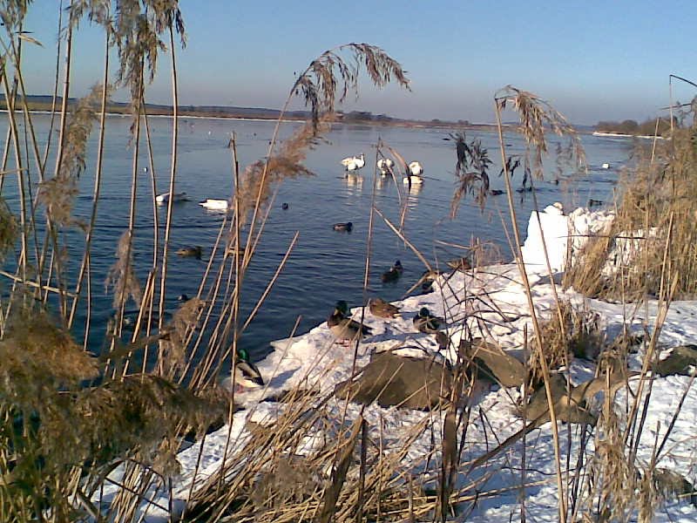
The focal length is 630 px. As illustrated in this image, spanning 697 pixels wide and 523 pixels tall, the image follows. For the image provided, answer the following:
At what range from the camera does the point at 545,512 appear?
2.89 meters

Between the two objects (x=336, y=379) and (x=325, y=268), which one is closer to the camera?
(x=336, y=379)

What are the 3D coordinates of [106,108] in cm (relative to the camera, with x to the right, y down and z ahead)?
(-69, -43, 179)

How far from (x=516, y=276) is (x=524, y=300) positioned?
1.74 meters

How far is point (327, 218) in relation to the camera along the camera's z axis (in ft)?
55.4

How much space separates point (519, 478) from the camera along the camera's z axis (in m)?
3.26

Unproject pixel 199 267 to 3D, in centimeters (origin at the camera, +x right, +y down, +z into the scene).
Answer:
(-269, 10, 1139)

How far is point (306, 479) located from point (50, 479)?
0.51 metres

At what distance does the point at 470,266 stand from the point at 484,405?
235cm

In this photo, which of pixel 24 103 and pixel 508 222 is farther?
pixel 508 222

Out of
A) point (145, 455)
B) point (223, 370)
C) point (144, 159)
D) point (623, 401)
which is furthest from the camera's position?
point (144, 159)

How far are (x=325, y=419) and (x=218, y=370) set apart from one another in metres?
0.72

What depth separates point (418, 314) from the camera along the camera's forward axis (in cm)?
828

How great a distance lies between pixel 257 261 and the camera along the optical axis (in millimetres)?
12031

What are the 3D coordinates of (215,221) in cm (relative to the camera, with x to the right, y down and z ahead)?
(-328, -98, 1555)

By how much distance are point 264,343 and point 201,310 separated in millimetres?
5867

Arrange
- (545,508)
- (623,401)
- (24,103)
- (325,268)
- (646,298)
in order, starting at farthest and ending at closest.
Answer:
(325,268) → (623,401) → (545,508) → (646,298) → (24,103)

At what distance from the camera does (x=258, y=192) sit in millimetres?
2072

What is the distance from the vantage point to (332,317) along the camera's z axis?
722cm

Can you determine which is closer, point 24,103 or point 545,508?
point 24,103

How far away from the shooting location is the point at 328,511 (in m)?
1.32

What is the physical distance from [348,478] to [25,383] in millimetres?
1894

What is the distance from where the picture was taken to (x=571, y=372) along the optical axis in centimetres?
534
